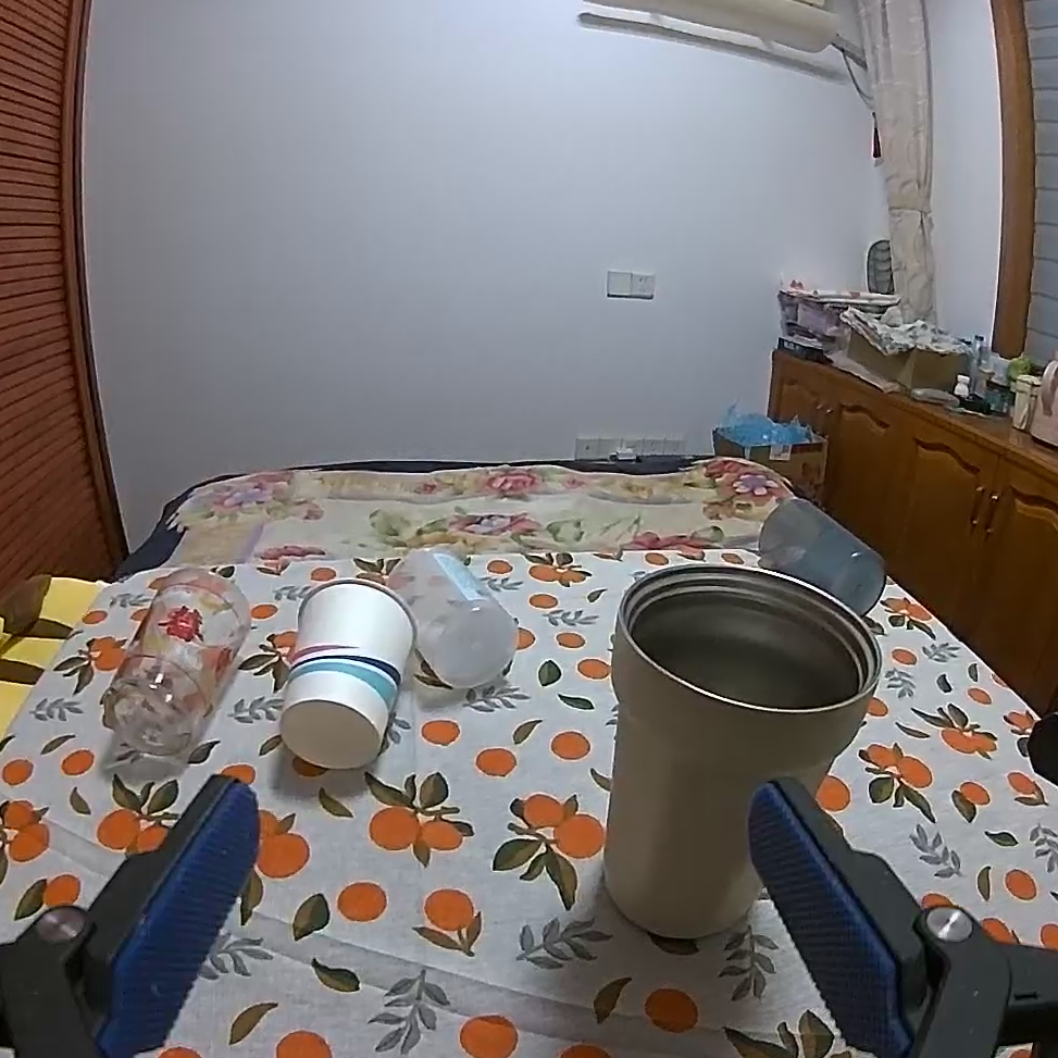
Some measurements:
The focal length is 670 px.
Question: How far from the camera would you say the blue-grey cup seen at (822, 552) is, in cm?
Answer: about 46.3 centimeters

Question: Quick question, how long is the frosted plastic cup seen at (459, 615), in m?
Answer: about 0.094 meters

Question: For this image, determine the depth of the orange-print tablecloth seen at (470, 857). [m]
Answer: about 0.283 meters

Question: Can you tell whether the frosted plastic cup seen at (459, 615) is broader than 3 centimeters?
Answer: yes

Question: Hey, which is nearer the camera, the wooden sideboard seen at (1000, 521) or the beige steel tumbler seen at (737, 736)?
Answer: the beige steel tumbler

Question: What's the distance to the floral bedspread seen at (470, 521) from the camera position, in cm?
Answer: about 129.4 centimeters

